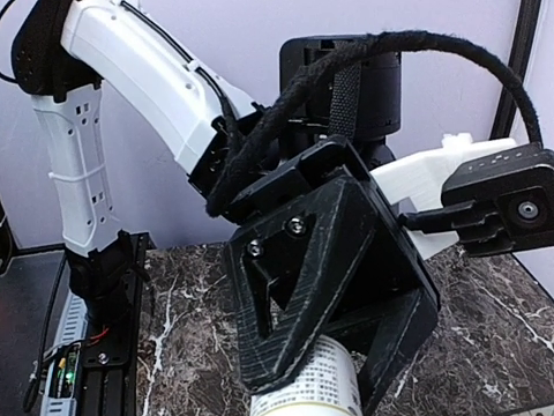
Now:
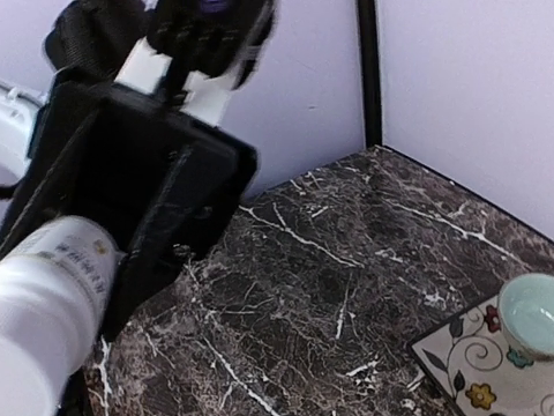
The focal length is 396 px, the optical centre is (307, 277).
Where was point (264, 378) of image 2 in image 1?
hidden
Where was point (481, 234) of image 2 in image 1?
[550, 342]
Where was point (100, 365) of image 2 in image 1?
[158, 339]
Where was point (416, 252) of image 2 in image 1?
[488, 339]
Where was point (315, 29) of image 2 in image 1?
[459, 93]
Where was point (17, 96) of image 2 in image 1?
[196, 69]
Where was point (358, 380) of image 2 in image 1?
out of view
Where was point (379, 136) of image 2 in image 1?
hidden
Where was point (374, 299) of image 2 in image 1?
[439, 372]
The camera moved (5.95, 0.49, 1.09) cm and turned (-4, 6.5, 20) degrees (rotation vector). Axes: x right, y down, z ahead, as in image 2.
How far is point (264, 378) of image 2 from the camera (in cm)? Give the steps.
In image 1: hidden, so can't triangulate
Estimated depth ≈ 45.6 cm
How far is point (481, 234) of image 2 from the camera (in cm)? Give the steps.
In image 1: (550, 342)
Lens distortion: too large to triangulate
Estimated depth ≈ 59.6 cm
